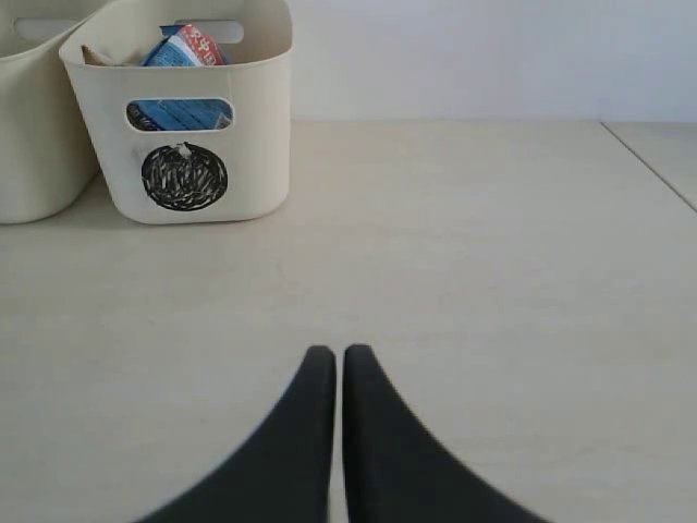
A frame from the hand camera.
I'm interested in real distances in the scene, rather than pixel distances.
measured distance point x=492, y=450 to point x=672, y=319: 184 millimeters.
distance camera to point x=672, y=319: 385 millimeters.
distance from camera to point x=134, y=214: 463 millimeters.
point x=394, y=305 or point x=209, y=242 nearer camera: Point x=394, y=305.
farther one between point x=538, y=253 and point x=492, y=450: Point x=538, y=253.
